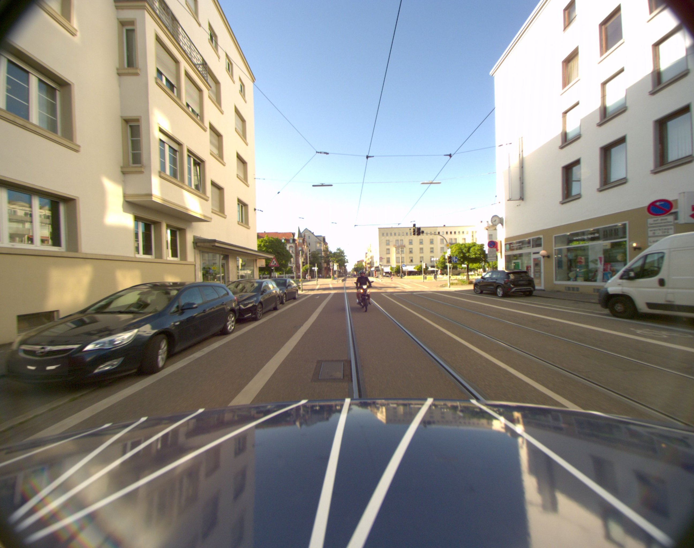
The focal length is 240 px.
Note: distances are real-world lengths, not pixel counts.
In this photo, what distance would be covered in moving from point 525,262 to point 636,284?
12030 millimetres

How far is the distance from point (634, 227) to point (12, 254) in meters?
20.9

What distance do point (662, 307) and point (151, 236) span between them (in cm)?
1843

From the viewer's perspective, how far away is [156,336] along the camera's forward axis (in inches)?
163

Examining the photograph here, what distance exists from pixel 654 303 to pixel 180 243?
55.4 ft

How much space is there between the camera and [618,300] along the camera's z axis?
777 cm

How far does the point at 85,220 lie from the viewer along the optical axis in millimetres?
7055

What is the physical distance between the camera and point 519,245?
19.4 m

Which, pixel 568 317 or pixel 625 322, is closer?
pixel 625 322

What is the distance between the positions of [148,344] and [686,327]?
12729mm

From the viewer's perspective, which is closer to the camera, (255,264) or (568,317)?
(568,317)

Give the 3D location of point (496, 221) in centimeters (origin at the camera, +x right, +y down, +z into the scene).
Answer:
(1176, -433, 1932)

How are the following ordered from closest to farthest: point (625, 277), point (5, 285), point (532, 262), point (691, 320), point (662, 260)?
point (5, 285) → point (691, 320) → point (662, 260) → point (625, 277) → point (532, 262)

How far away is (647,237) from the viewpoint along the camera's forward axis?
27.3ft

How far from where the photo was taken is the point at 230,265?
1552 centimetres

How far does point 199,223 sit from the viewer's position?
11.5 metres

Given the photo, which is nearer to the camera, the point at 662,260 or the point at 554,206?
the point at 662,260

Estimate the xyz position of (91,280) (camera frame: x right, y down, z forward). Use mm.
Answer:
(-7535, 114, 7140)

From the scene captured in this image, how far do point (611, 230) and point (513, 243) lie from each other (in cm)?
582

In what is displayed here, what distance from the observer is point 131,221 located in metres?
8.58

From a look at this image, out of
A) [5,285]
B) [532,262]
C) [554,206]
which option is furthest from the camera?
[532,262]

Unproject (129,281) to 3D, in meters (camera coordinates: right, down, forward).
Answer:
(-7.53, 0.17, 8.40)

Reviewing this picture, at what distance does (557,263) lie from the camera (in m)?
14.6
